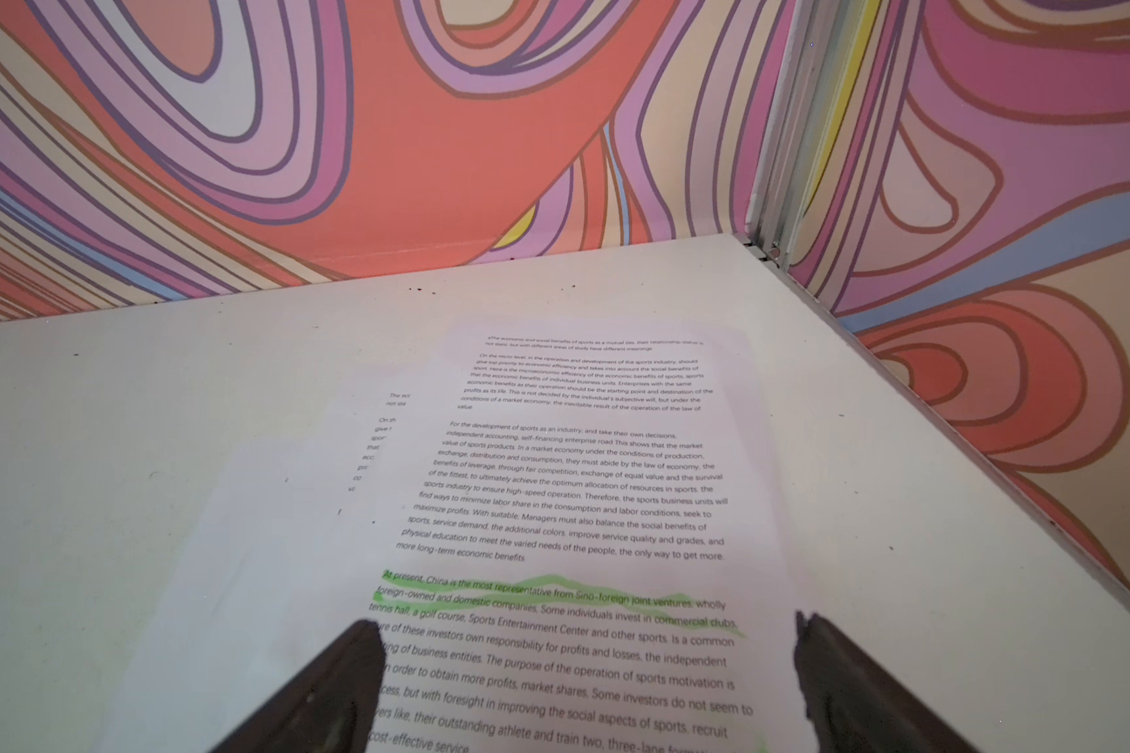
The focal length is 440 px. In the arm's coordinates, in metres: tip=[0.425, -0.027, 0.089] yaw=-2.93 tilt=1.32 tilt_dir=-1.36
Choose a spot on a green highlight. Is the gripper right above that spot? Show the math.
Green highlight: at (526, 594)
Spot straight below the gripper: (585, 744)
Offset right in the picture ≈ -0.024 m
Offset up in the picture ≈ 0.047 m
Picture right, in the arm's axes = (cos(yaw), sin(yaw)) = (cos(-2.93), sin(-2.93)) = (-0.978, -0.210)
Picture up, in the arm's axes = (-sin(yaw), cos(yaw)) = (0.210, -0.978)
Move = offset right · picture right + offset up · picture up = -0.024 · (-0.978, -0.210) + 0.047 · (0.210, -0.978) = (0.033, -0.041) m
Goal = tip + move = (0.425, -0.027) + (0.033, -0.041) = (0.458, -0.068) m
Length of the move = √(0.033² + (-0.041)²) = 0.053 m
Lined up (within 0.02 m)? 0.053 ≥ 0.02, so no
